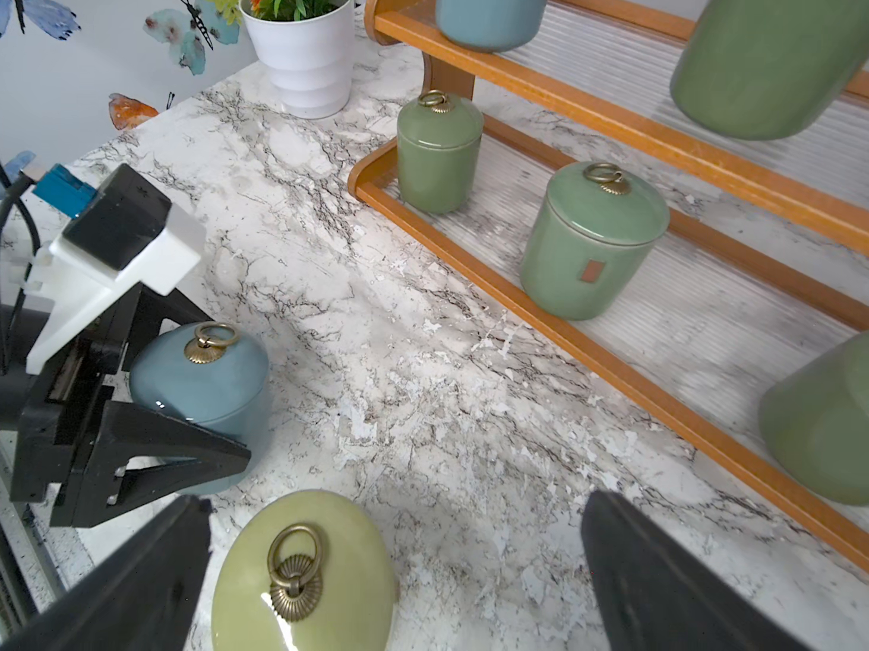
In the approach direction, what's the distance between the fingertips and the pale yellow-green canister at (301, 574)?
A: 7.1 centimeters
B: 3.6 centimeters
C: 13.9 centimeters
B
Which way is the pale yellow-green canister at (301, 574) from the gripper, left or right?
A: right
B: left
B
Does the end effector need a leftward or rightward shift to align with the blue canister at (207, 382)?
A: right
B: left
B
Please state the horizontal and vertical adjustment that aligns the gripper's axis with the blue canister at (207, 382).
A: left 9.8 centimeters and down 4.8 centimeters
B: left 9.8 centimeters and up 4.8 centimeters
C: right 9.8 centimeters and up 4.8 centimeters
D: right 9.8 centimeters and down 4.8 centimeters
A
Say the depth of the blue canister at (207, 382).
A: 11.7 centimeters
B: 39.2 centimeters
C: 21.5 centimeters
C
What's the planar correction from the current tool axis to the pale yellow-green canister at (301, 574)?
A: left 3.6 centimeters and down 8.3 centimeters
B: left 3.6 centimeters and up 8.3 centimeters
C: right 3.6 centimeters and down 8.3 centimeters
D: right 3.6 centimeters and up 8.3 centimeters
A
